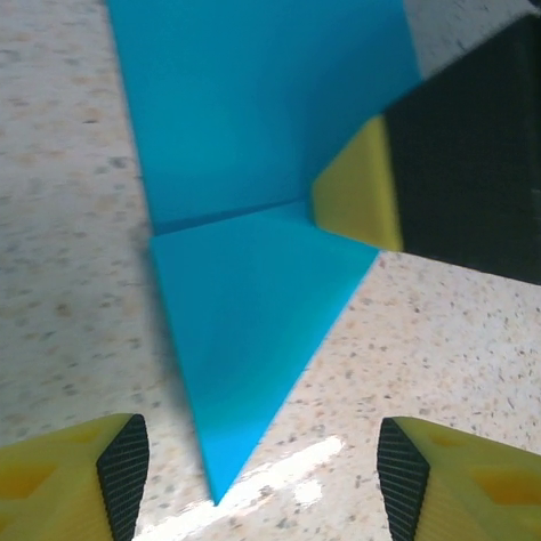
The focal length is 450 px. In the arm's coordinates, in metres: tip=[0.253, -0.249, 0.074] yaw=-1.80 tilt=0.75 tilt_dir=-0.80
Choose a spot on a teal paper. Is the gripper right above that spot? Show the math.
Teal paper: pixel (258, 284)
Where the gripper would land: (179, 397)
Offset right in the picture ≈ 0.029 m
Offset up in the picture ≈ 0.040 m
Picture right, in the arm's axes = (cos(yaw), sin(yaw)) = (cos(-1.80), sin(-1.80)) = (-0.227, -0.974)
Picture up, in the arm's axes = (-sin(yaw), cos(yaw)) = (0.974, -0.227)
Move = offset right × picture right + offset up × picture up = 0.029 × (-0.227, -0.974) + 0.040 × (0.974, -0.227) = (0.032, -0.037) m
Goal = tip + move = (0.253, -0.249) + (0.032, -0.037) = (0.285, -0.286) m
Distance to move = √(0.032² + (-0.037)²) = 0.049 m
Lined up (within 0.02 m)? 0.049 ≥ 0.02, so no
